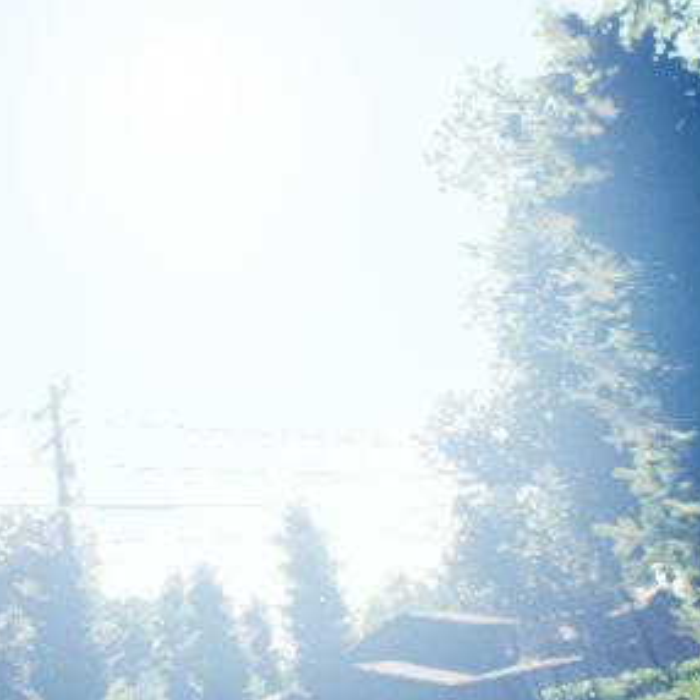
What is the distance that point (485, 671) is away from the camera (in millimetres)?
58065

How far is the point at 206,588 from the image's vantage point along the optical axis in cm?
5846

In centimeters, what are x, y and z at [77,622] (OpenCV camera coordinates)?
(-574, 564, 1582)

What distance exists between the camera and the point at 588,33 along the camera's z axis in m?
11.9

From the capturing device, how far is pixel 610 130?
35.5ft

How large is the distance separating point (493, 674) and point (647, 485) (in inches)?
1996

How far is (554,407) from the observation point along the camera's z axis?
2871 cm

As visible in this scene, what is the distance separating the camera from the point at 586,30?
1190 centimetres

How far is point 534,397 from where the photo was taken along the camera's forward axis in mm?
27486

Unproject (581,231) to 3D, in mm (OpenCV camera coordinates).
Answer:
(3024, -1656, 11262)

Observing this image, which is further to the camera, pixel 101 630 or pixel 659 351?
pixel 101 630

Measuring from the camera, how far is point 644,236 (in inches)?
418

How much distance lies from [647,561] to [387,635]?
58.7 m

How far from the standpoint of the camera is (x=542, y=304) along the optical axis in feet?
82.5

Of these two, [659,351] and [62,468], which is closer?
[659,351]

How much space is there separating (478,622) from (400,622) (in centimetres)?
650

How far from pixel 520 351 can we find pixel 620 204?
51.2ft

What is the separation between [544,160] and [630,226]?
17.6 m

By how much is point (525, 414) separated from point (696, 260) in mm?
20749

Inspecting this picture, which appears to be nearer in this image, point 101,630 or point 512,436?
point 512,436

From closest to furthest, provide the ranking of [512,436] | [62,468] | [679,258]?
1. [679,258]
2. [62,468]
3. [512,436]

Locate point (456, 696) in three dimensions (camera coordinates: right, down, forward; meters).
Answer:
(6.45, 22.83, 55.23)

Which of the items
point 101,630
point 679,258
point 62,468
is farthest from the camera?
point 101,630
